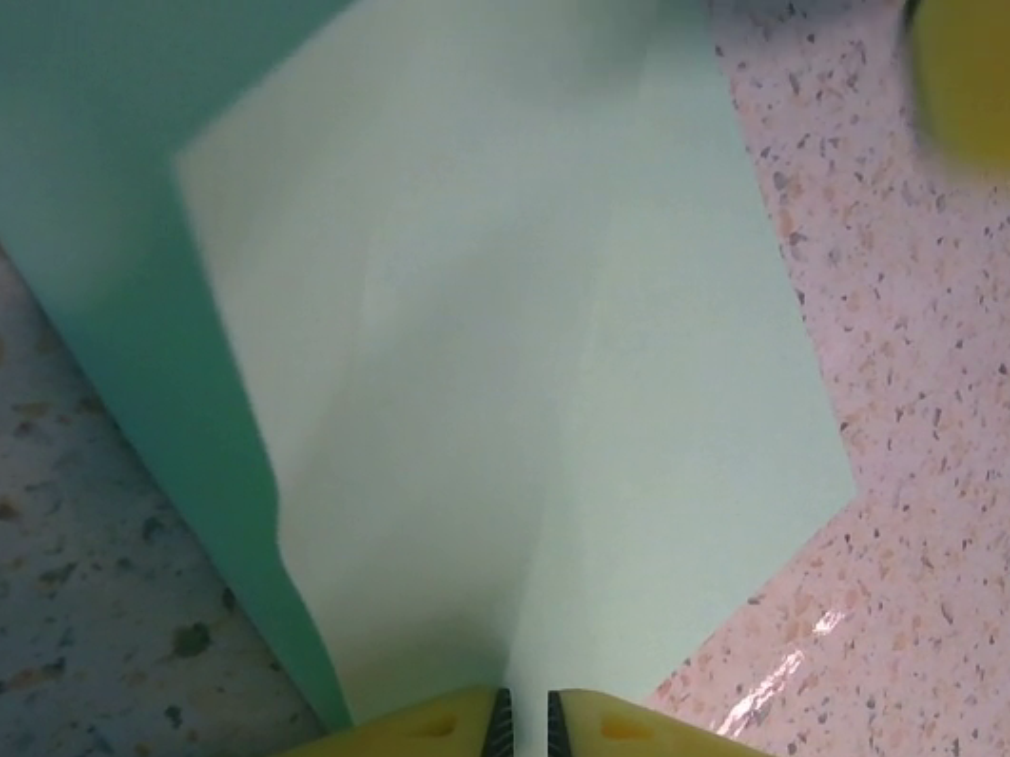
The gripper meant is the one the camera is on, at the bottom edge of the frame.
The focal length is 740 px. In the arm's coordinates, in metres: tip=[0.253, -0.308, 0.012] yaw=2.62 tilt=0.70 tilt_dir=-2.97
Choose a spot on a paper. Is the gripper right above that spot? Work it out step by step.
Paper: pixel (506, 301)
Where the gripper would land: (513, 714)
Error right in the image ≈ -0.002 m
Error up in the image ≈ 0.053 m
Image right, in the arm's axes = (cos(yaw), sin(yaw)) = (cos(2.62), sin(2.62)) = (-0.867, 0.498)
Image up, in the arm's axes = (-sin(yaw), cos(yaw)) = (-0.498, -0.867)
Move = error right * image right + error up * image up = -0.002 * (-0.867, 0.498) + 0.053 * (-0.498, -0.867) = (-0.025, -0.047) m
Target = tip + move = (0.253, -0.308) + (-0.025, -0.047) = (0.228, -0.355) m
Distance to move = sqrt((-0.025)^2 + (-0.047)^2) = 0.053 m
Lined up (within 0.02 m)? 0.053 >= 0.02, so no
